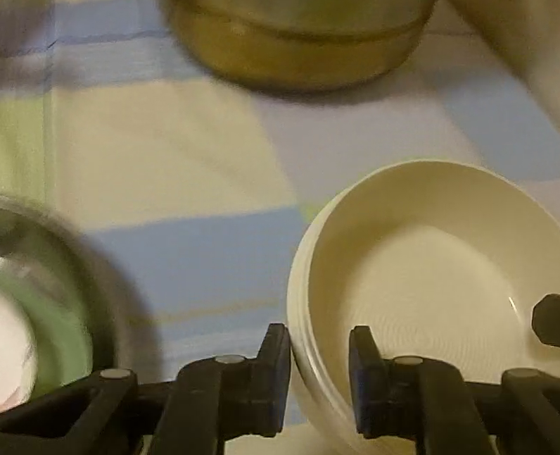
the table located at [210, 156] z distance from camera ... 38 centimetres
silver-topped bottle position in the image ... Not in this picture
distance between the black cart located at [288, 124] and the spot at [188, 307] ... Can't see any black cart
